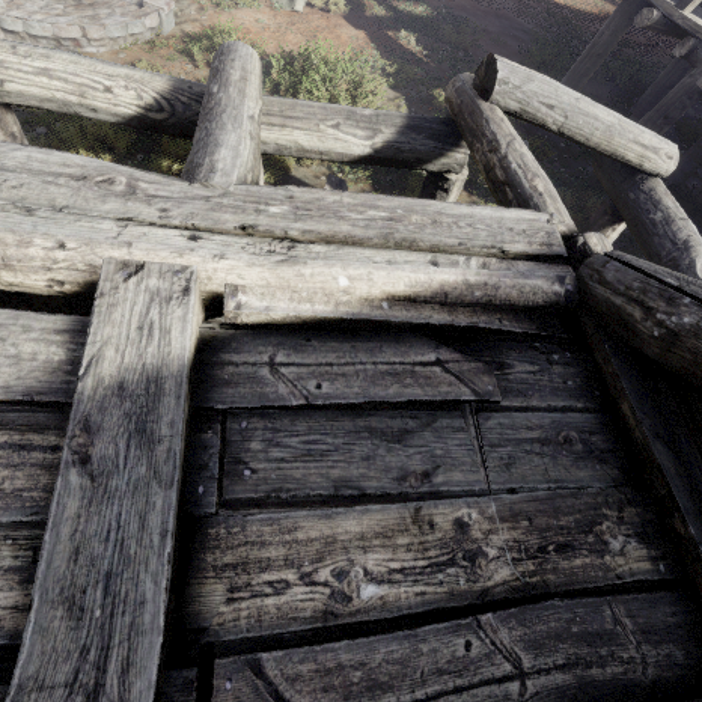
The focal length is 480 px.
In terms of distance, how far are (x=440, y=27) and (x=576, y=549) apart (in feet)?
42.5

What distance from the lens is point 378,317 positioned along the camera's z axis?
2.38 m

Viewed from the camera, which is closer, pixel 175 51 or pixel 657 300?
pixel 657 300

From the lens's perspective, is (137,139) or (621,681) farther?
(137,139)

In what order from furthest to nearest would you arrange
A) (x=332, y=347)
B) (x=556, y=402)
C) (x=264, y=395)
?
(x=556, y=402) → (x=332, y=347) → (x=264, y=395)

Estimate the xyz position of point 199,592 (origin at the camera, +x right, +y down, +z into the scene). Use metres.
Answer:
(-0.52, 0.83, 1.81)

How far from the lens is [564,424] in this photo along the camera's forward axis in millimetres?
2459

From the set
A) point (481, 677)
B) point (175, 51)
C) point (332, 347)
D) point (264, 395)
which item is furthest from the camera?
point (175, 51)

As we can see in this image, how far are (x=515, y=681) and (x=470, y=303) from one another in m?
1.63

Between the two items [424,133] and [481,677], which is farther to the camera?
[424,133]

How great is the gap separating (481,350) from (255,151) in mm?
1900

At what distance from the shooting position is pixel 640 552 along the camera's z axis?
7.09 ft

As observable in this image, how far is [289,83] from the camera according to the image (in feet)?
28.1

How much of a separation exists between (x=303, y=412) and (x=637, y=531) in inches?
63.7

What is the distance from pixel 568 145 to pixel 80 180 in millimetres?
10186

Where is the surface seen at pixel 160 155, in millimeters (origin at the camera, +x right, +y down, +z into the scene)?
(-2953, -3085, 7461)

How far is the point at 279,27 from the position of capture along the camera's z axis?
9886 mm

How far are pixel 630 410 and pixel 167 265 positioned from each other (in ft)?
7.68

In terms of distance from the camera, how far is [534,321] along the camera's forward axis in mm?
2698

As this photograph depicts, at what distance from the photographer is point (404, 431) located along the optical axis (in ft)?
7.44

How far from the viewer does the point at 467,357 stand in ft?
8.13

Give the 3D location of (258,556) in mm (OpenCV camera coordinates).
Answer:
(-333, 744, 1893)

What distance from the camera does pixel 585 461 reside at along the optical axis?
93.3 inches
